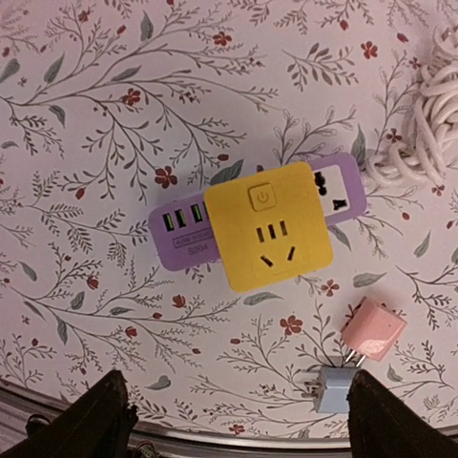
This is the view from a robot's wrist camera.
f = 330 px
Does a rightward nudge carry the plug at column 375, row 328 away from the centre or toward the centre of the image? away from the centre
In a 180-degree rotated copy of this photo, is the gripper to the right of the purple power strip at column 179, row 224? no
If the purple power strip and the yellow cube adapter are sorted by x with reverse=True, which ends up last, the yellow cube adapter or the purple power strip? the purple power strip
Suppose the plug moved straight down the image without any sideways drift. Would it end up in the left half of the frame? no
